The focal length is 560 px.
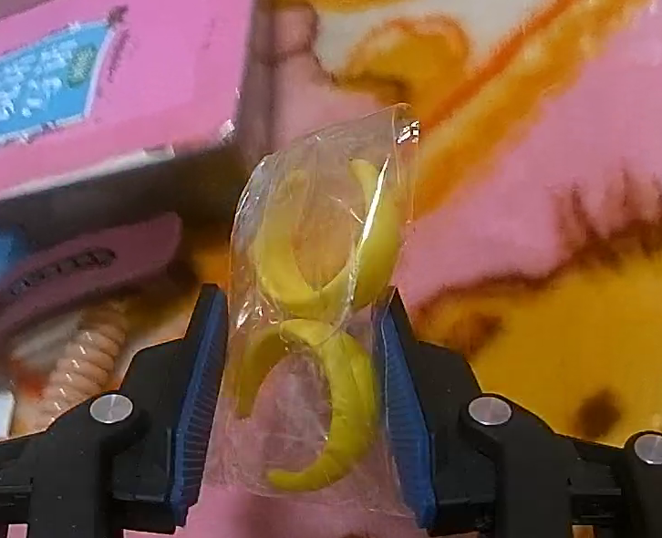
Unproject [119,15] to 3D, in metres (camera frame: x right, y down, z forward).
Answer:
(-0.128, -0.150, 0.294)

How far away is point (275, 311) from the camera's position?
11.1cm

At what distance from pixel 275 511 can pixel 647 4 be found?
26.7 cm

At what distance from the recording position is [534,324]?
16.4 centimetres

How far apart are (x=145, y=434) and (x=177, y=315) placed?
0.389 feet

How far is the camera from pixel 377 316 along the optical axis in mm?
109

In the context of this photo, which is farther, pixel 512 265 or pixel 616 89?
pixel 616 89

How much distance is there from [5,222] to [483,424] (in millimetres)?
197

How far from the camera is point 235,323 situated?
4.54 inches

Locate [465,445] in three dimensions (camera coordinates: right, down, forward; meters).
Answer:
(0.020, 0.026, 0.078)

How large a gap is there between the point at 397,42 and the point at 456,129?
0.060m

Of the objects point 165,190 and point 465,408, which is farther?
point 165,190

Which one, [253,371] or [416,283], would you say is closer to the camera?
[253,371]

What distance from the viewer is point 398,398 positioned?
9.0cm

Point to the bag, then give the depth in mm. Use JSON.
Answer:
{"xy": [320, 277], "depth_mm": 110}

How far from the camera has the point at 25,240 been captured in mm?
203

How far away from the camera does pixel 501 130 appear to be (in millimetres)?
203

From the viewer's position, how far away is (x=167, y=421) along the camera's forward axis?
0.261 ft
